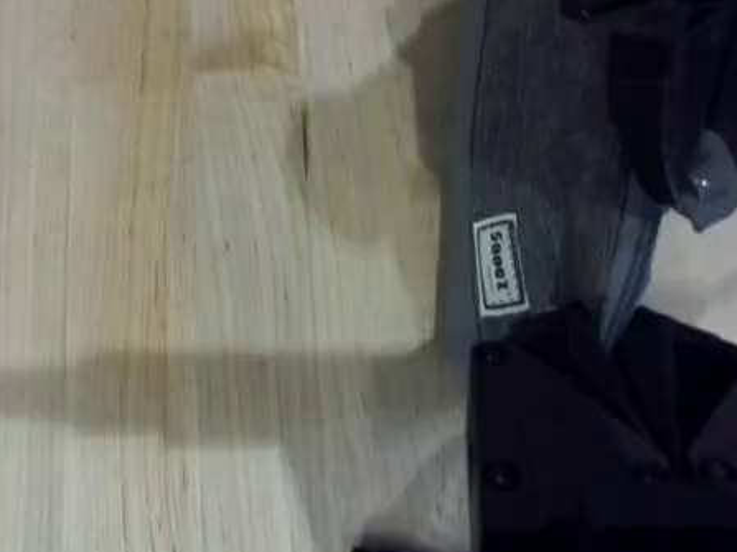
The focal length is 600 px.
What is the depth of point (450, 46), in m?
0.29
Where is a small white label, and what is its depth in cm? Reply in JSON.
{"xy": [498, 264], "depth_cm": 20.9}
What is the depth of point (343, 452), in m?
0.24
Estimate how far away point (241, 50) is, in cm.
26.6
